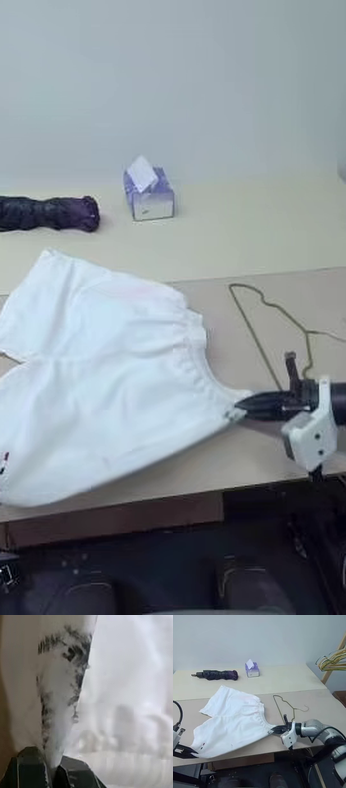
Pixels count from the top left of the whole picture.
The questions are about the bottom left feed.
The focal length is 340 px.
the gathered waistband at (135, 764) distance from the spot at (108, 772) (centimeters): 1
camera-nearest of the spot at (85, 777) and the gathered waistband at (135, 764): spot at (85, 777)
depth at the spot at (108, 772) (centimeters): 11
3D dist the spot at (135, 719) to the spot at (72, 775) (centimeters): 6
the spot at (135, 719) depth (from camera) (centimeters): 13
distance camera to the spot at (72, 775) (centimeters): 7
